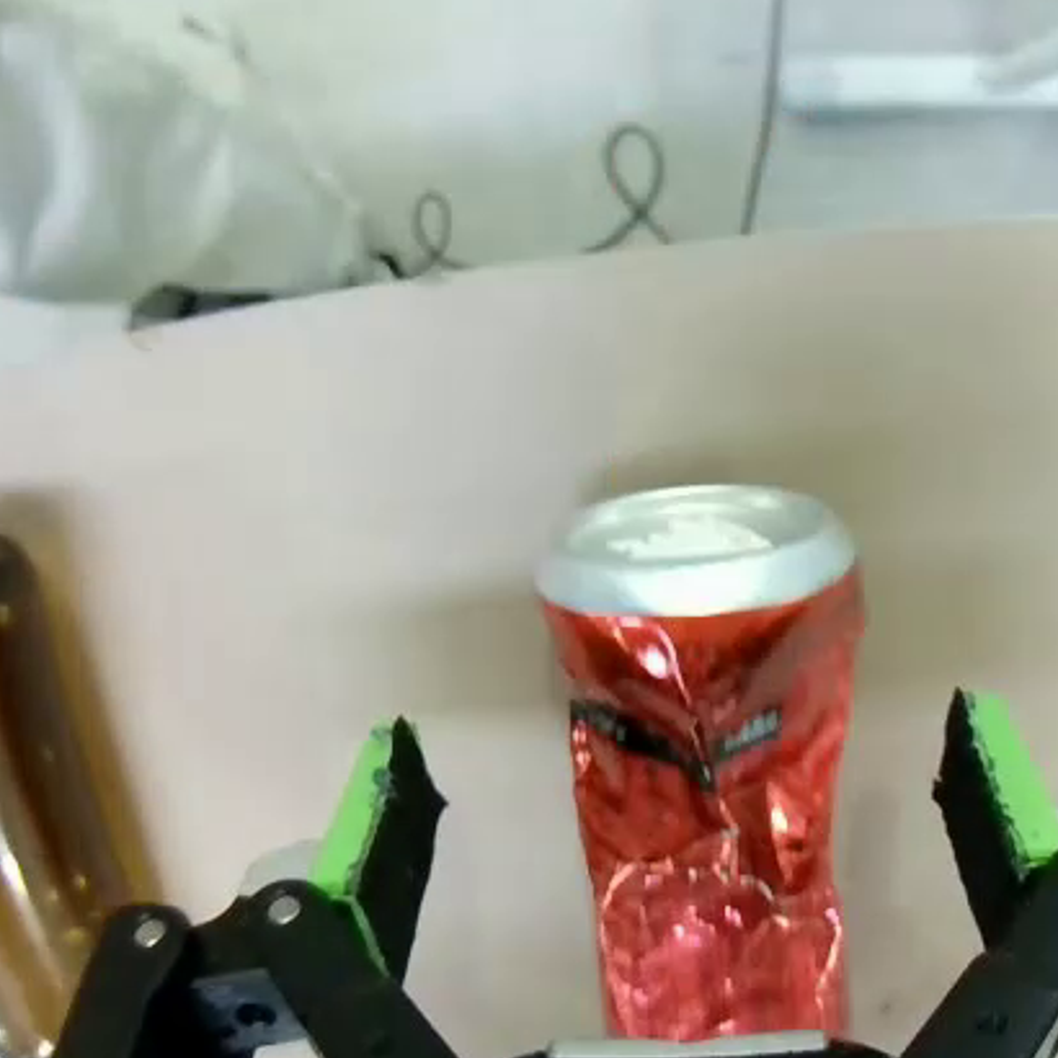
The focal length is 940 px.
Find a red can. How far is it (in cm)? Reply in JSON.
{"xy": [700, 607], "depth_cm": 12.3}
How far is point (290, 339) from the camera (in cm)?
15.6
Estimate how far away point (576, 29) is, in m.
0.826
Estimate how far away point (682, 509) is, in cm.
14.1
